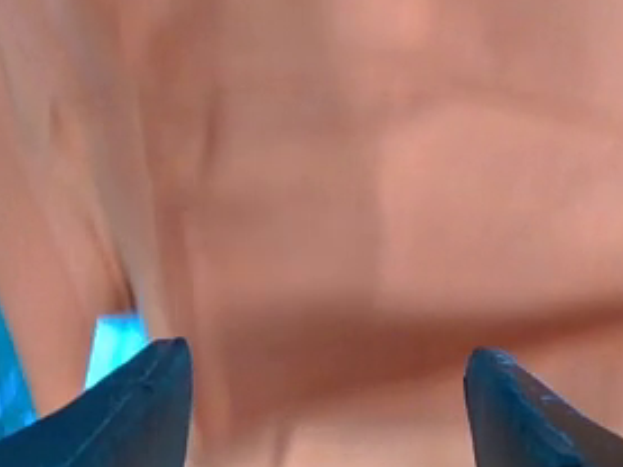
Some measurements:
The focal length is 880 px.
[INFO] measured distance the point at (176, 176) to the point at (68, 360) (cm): 5
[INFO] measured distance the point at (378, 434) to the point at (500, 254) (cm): 5
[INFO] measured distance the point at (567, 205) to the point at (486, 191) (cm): 2
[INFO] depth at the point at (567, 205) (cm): 20
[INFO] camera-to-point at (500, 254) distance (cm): 20
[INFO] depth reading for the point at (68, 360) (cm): 20
